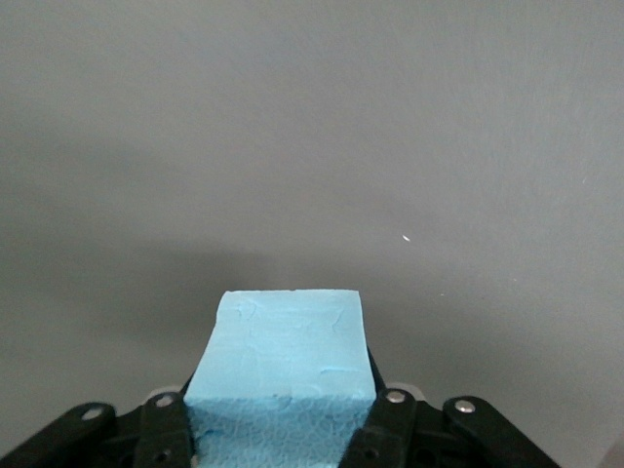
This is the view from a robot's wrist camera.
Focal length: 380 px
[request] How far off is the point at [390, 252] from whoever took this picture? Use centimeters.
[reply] That's 25.5 cm.
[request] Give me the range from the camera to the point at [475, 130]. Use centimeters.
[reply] About 23.6 cm from the camera.
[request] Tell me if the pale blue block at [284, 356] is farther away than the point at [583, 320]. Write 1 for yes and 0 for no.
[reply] 0
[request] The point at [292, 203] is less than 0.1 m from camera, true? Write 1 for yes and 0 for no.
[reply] 0
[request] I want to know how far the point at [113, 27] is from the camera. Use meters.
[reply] It's about 0.211 m away.
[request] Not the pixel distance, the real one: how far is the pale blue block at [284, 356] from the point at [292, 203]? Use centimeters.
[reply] 13.0 cm or so.
